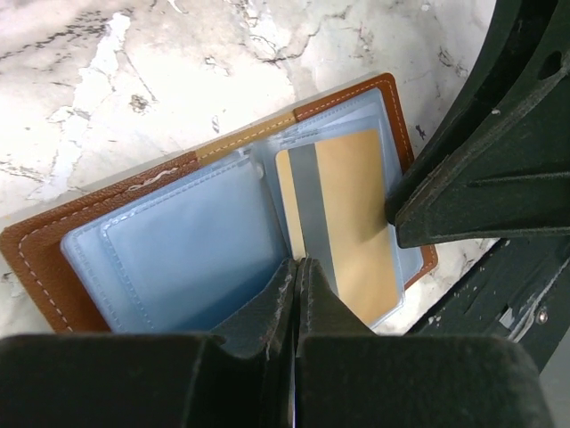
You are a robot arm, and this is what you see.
- what is distance of point column 513, row 325 to the camera
(in metres) Roughly is fine. Digits only.
= 0.26
- what is distance of point column 86, row 86 to the camera
(in metres) Roughly is fine. Digits only.
= 0.12
- what is distance of point column 300, row 78 to the camera
(in metres) Roughly is fine. Digits only.
= 0.16
- what is distance of point column 36, row 251 to the camera
(in metres) Roughly is fine. Digits only.
= 0.11
- what is distance of point column 536, row 185 to the camera
(in metres) Roughly is fine. Digits only.
= 0.14
- what is distance of point column 268, row 278 to the camera
(in metres) Roughly is fine. Digits only.
= 0.14
- Tell me if point column 62, row 221 is beyond 0.06 meters from the camera. Reply YES or NO.
= YES
